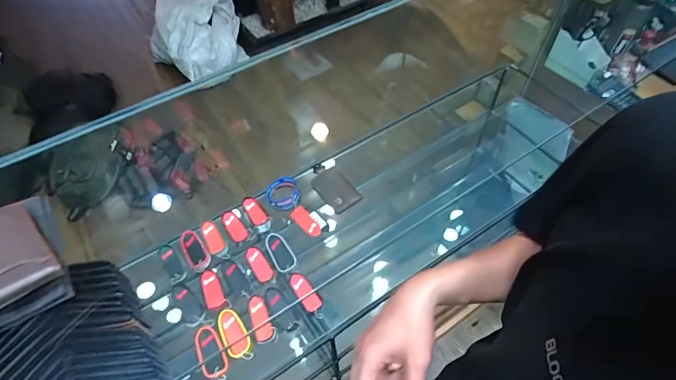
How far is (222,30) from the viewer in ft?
7.427

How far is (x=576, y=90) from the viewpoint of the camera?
115.7cm

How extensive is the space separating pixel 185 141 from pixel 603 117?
1.743 m

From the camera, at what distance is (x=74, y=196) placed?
189.3 centimetres

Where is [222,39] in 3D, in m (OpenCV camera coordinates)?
(-0.664, -0.868, 2.254)

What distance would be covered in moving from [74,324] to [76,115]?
179.1 centimetres

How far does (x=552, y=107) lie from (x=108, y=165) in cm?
187.0

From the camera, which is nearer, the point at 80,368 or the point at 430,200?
the point at 80,368

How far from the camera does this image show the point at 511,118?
1.209 metres

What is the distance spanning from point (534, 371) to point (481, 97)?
3.751 feet

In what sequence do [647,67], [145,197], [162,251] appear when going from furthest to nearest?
[145,197]
[647,67]
[162,251]

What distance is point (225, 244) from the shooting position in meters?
0.763

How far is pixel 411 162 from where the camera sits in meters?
1.375

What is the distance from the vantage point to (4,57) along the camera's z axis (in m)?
2.045

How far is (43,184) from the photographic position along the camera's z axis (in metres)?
1.832

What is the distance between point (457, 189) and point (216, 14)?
172.7cm

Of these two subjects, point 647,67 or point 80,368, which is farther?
point 647,67

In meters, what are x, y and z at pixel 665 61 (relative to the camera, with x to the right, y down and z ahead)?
(0.985, -0.386, 1.180)

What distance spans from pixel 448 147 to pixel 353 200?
0.674 m

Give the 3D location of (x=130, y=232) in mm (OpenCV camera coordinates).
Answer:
(-998, 207, 1891)

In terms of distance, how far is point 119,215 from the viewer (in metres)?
1.879

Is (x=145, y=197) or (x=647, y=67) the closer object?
(x=647, y=67)

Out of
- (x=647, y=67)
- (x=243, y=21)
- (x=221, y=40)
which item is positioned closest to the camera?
(x=647, y=67)
